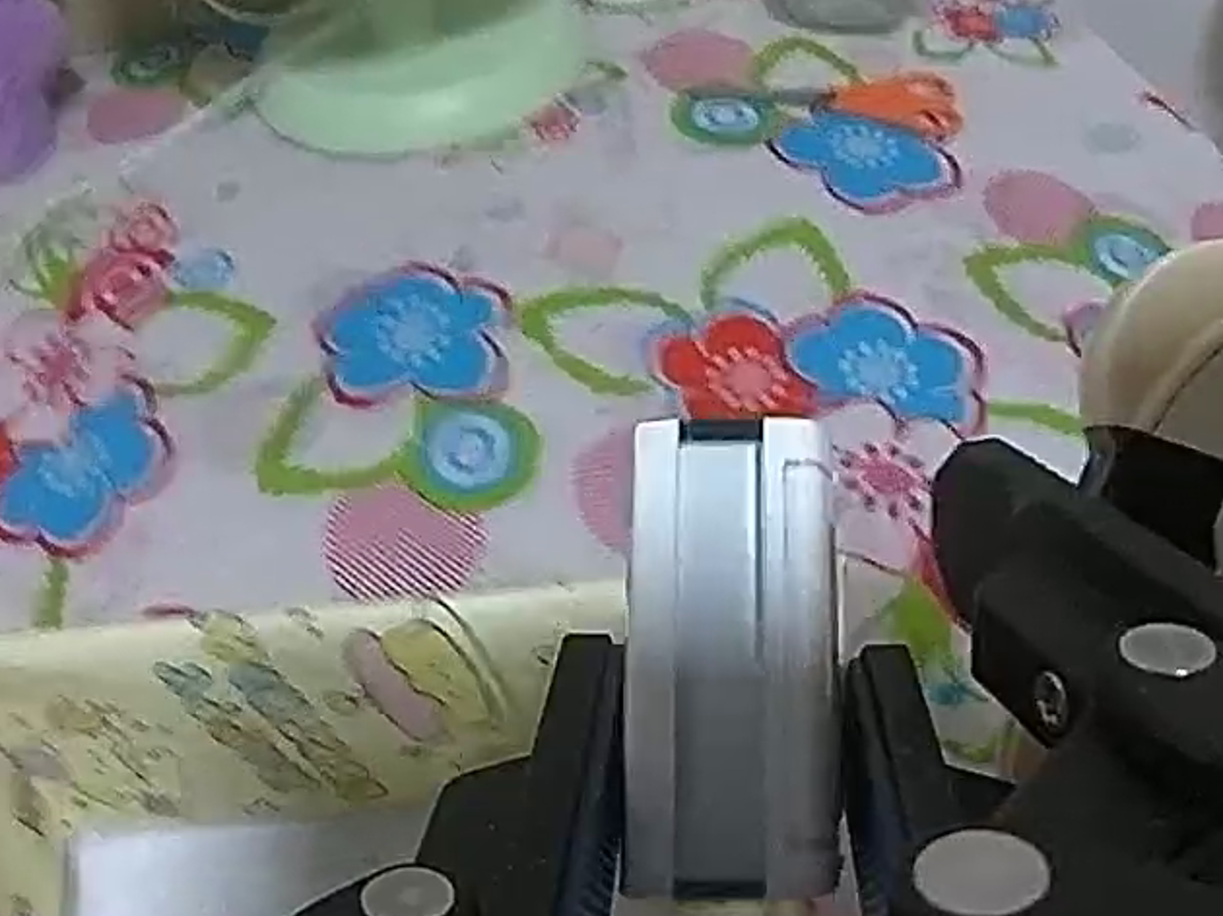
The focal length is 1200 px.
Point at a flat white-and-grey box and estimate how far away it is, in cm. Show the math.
Position in the image: (723, 656)
Edges: (731, 901), (735, 420)
Span in pixels = √((735 - 731)² + (901 - 420)²) = 481 px
Actual span ≈ 4.4 cm
Distance = focal length × actual span / span in pixels = 1200 × 4.4 / 481 = 11.0 cm
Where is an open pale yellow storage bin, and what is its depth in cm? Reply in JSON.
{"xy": [243, 713], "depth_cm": 25.0}
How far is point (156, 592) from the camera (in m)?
0.354
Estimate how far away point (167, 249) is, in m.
0.476
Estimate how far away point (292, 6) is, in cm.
62.7
